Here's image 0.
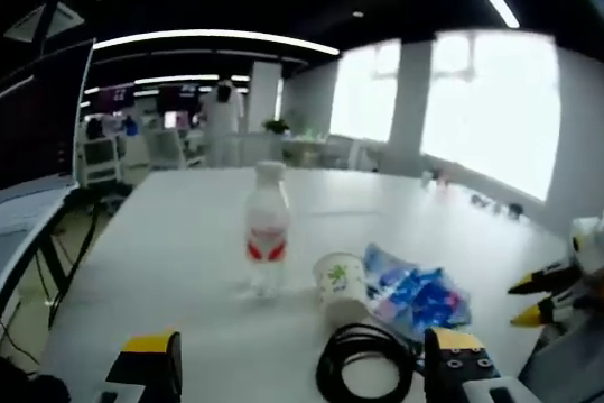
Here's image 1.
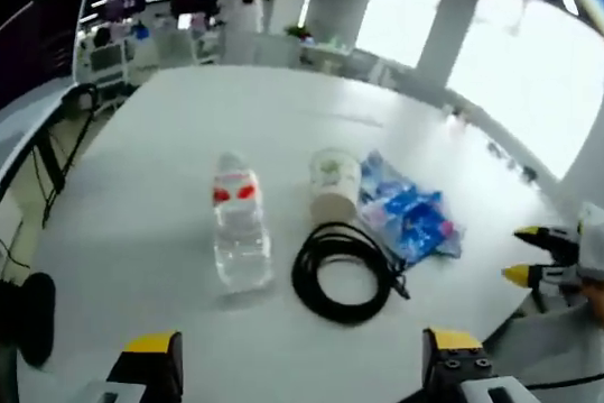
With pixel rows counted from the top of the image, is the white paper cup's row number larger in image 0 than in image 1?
Yes
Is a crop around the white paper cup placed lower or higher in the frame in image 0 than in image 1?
Lower
